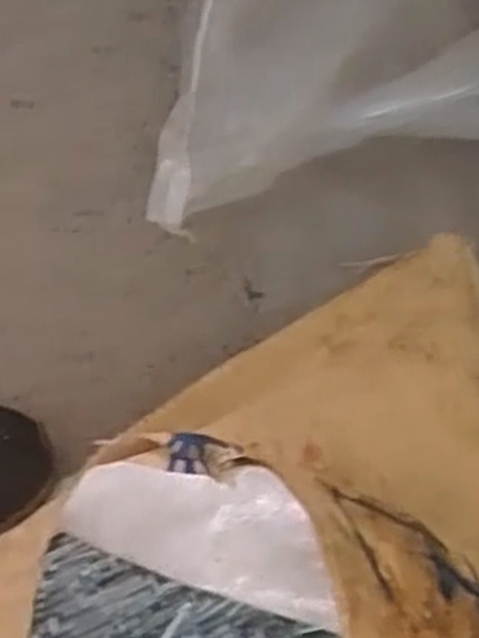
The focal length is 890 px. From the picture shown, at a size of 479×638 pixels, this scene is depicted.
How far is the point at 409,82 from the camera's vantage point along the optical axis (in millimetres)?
633

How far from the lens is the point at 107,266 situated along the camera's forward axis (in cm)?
69.1

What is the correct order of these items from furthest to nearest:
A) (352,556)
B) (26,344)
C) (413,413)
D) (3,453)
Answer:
(26,344) → (3,453) → (413,413) → (352,556)

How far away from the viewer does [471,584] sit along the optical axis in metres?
0.405

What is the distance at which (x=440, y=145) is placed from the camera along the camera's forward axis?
67.2 cm

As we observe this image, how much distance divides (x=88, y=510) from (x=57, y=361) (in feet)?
0.577

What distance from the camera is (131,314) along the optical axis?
67.7 cm

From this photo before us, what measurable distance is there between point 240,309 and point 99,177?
0.163 metres

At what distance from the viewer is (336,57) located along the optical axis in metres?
0.613

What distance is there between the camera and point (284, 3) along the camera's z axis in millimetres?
616

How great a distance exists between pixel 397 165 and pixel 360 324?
15.4 cm

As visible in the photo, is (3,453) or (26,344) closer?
(3,453)

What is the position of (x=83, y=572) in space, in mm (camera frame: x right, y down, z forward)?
(-87, 139, 525)

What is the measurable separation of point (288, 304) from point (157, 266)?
0.353ft

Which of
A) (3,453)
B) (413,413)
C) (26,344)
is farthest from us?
(26,344)

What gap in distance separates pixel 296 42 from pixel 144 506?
32.2 centimetres

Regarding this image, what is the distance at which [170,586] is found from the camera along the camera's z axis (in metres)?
0.496

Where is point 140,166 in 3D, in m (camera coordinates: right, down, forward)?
(-0.080, -0.124, 0.712)

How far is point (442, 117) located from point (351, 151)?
72mm

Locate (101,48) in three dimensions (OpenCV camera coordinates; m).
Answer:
(-0.117, -0.229, 0.731)

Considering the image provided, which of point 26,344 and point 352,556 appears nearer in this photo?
point 352,556

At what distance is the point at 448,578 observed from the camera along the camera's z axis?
397mm

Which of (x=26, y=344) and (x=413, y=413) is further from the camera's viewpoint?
(x=26, y=344)
